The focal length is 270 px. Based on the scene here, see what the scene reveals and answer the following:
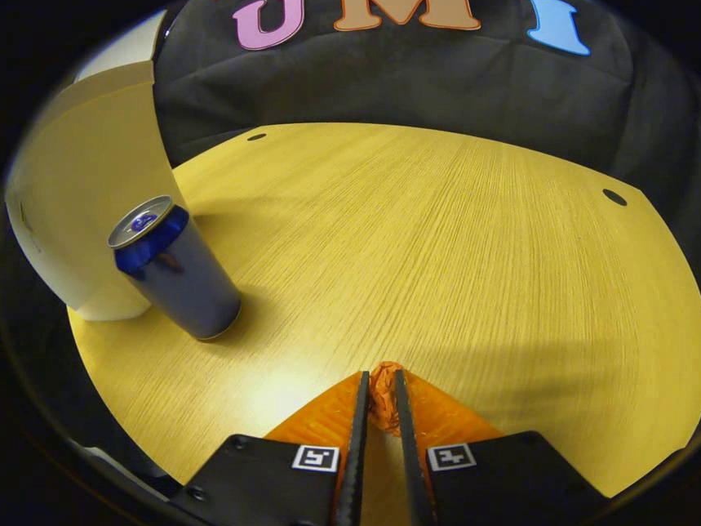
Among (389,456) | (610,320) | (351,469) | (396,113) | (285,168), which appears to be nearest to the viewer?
(351,469)

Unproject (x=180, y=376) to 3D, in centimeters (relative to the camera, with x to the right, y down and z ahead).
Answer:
(-14.3, 9.7, 16.7)

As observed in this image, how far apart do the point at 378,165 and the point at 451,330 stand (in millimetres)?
328

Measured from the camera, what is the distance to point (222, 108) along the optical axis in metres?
0.743

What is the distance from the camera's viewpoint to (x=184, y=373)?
0.553 ft

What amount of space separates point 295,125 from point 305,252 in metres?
0.647

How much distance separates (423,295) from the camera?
0.697ft

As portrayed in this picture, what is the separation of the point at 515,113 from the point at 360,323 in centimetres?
69.2

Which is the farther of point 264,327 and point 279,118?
point 279,118

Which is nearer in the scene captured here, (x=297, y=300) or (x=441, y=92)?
(x=297, y=300)

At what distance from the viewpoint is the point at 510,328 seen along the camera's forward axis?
17.7 centimetres

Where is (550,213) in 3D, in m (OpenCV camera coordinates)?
(0.270, -0.086, 0.291)

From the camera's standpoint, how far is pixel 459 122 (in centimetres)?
57.3

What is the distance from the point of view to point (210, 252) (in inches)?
6.83

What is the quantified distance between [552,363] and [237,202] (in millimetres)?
426

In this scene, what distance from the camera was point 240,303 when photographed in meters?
0.213

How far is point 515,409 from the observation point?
125mm

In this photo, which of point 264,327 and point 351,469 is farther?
point 264,327

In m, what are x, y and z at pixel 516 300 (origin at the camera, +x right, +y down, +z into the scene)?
(0.142, 0.034, 0.196)

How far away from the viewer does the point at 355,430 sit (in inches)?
3.32

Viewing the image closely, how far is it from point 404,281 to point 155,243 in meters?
0.191

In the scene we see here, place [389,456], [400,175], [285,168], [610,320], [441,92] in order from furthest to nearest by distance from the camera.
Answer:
[441,92]
[285,168]
[400,175]
[610,320]
[389,456]

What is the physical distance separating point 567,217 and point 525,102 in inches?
17.32
